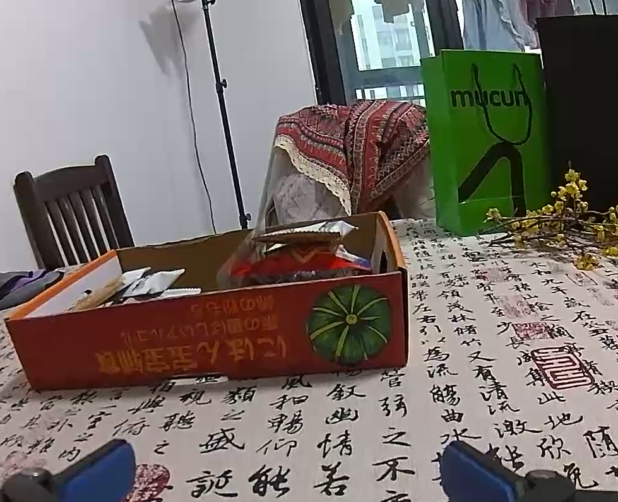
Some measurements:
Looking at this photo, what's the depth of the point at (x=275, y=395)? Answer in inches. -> 12.1
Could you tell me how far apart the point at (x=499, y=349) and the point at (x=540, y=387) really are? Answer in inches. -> 2.4
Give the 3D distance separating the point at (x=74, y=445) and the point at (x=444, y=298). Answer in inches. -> 13.6
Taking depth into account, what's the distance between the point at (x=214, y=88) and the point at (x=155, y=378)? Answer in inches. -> 69.0
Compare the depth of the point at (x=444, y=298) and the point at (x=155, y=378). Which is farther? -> point at (x=444, y=298)
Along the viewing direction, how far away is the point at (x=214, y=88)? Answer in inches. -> 74.0
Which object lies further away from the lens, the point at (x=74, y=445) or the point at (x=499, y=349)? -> point at (x=499, y=349)
